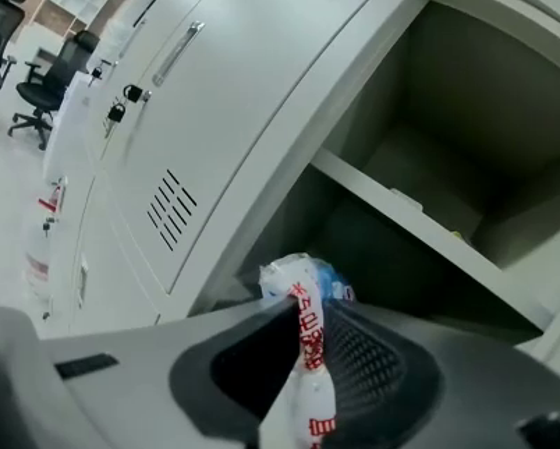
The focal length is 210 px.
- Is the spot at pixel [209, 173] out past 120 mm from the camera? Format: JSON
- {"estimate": true}
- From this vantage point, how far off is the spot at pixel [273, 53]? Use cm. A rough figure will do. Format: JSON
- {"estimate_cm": 16}
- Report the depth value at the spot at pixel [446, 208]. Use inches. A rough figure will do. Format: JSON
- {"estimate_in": 16}
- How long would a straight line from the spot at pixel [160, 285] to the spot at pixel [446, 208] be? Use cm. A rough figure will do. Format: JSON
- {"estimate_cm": 58}
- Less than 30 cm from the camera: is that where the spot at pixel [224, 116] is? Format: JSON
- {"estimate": true}
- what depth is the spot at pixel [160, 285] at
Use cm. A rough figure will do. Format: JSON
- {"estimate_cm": 22}
